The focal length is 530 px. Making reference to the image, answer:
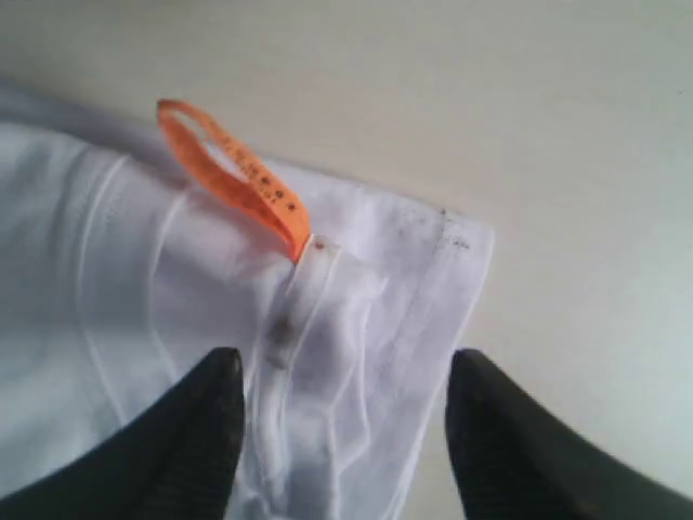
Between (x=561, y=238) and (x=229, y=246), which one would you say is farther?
(x=561, y=238)

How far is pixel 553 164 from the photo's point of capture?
0.664 ft

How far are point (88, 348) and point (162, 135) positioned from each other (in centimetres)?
7.0

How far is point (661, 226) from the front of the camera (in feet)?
0.684

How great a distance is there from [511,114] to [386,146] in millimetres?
49

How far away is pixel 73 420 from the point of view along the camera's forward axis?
0.168m

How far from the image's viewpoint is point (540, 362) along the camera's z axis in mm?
203

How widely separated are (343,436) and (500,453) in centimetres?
10.7

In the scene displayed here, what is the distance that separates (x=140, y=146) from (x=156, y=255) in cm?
3.7

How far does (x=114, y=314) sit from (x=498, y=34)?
6.50 inches

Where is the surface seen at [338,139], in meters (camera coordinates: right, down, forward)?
(-0.002, -0.036, 0.191)

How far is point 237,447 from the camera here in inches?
4.46

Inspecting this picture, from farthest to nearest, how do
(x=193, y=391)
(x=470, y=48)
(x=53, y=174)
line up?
(x=470, y=48), (x=53, y=174), (x=193, y=391)

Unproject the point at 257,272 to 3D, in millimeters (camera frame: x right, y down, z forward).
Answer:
(-27, 10, 165)

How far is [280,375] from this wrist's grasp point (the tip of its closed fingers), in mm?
59

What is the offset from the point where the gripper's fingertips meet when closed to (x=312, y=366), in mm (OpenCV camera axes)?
(-10, 10, 56)

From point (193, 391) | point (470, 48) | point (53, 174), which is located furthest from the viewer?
point (470, 48)

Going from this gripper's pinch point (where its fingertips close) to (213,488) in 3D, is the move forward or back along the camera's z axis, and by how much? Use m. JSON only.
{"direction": "back", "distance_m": 0.023}

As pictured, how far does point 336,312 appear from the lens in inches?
6.84

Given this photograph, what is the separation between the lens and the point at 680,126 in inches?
8.24

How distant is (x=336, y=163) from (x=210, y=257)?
57 mm

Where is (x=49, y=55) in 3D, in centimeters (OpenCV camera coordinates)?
(-9.6, -5.9, 17.5)

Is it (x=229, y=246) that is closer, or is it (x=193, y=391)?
(x=193, y=391)

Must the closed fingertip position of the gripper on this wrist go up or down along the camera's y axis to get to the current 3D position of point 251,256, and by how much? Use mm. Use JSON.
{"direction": "up", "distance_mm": 26}

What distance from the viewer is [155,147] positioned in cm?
17.1

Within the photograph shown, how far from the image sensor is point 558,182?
203 mm

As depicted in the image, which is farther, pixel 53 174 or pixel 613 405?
pixel 613 405
